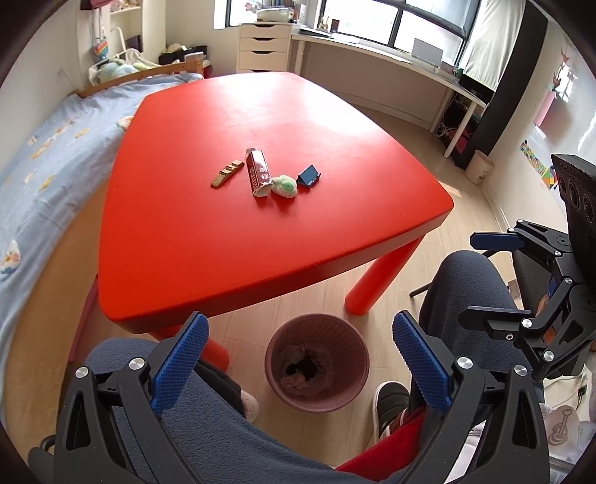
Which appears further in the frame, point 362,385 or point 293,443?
point 293,443

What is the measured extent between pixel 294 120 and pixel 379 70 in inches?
69.93

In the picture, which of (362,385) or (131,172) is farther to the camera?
(362,385)

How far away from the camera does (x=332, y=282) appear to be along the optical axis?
29.50 inches

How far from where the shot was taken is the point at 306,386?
0.53 metres

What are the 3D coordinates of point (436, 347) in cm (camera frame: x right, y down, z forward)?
(5.5, 3.9, 7.6)

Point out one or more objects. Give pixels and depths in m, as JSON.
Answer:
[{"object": "red carton", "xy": [258, 172], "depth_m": 0.262}, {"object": "bin", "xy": [318, 358], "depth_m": 0.577}]

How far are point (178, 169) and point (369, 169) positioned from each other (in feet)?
0.92

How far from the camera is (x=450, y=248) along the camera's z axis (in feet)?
3.04

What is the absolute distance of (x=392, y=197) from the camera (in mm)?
292

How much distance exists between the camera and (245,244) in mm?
221

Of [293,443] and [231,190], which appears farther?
[293,443]

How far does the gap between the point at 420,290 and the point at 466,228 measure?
65.8 cm

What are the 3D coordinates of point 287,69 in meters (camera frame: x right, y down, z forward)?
(-0.088, -1.206, 1.155)

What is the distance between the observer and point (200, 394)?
14.5 centimetres

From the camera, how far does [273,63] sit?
43.41 inches

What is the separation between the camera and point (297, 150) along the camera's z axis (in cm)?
32.5

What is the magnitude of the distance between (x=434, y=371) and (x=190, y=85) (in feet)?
2.69
